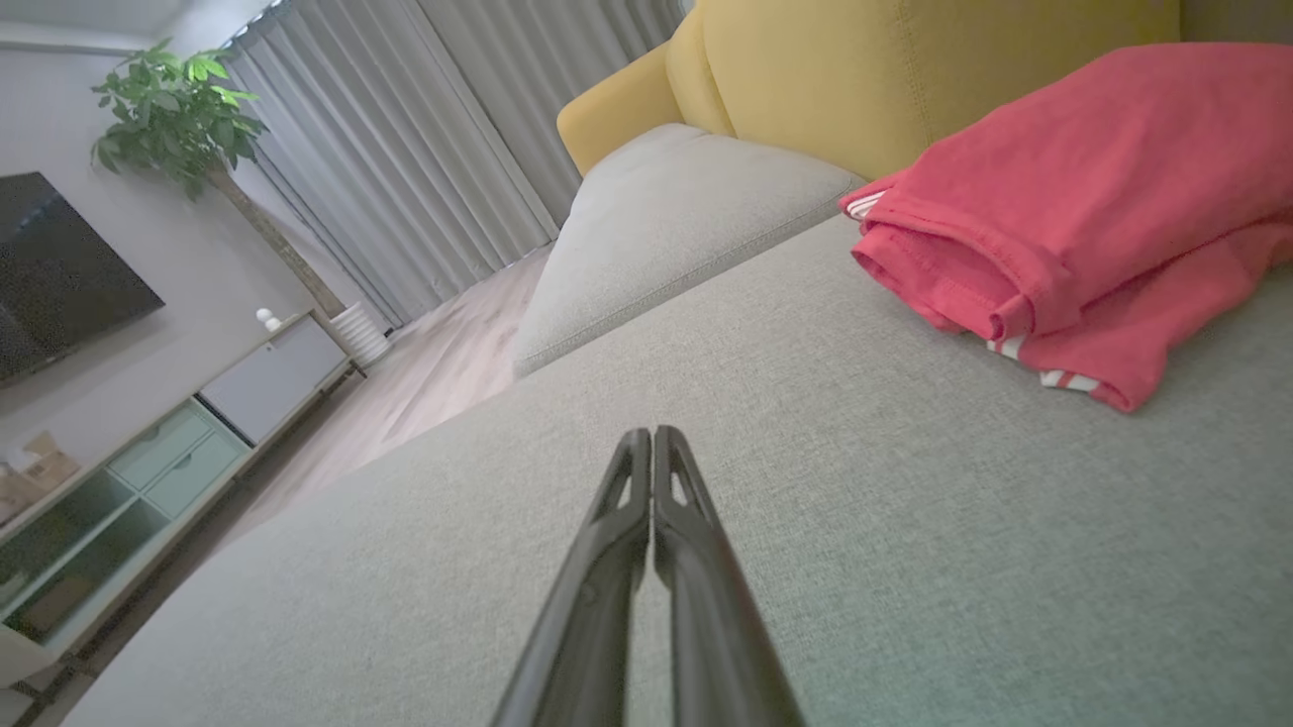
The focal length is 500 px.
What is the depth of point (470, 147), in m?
3.268
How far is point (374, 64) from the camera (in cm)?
300.7
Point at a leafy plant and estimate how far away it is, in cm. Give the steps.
Position in the image: (176, 111)
Edge pixels: (105, 167), (227, 84)
Span in the image = sqrt((227 - 105)^2 + (167 - 84)^2) = 148 px
True span ≈ 74.1 cm
Depth = focal length * true span / span in the image = 500 * 74.1 / 148 = 250.3 cm
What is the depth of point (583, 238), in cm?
96.9
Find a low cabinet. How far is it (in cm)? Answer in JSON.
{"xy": [152, 454], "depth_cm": 175.7}
